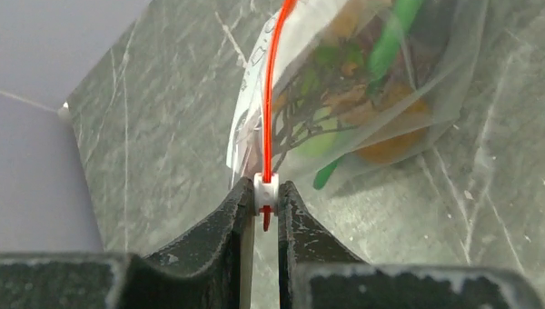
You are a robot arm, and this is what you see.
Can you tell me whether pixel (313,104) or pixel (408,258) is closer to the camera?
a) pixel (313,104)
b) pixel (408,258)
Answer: a) pixel (313,104)
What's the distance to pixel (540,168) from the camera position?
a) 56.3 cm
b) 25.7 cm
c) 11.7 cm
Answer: b) 25.7 cm
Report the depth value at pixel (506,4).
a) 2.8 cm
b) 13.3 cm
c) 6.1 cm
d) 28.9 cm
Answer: d) 28.9 cm
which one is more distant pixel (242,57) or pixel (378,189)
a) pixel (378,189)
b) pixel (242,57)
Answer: b) pixel (242,57)
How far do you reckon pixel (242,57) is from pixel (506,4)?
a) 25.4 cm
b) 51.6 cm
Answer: a) 25.4 cm
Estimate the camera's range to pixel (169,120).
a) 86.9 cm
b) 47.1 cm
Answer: b) 47.1 cm
